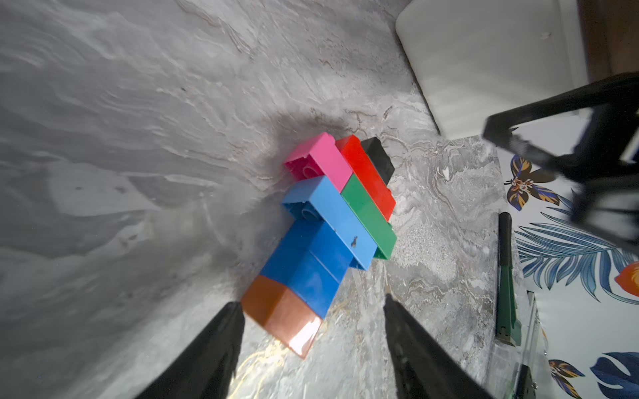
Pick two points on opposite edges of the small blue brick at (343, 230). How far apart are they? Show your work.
Physical size ≈ 6.7 cm
Edge pixels: (296, 183), (372, 258)
Apparent size = √((372 − 296)² + (258 − 183)²) = 107 px
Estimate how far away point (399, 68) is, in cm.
25.6
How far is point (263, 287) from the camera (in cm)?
11.9
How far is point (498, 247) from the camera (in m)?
0.426
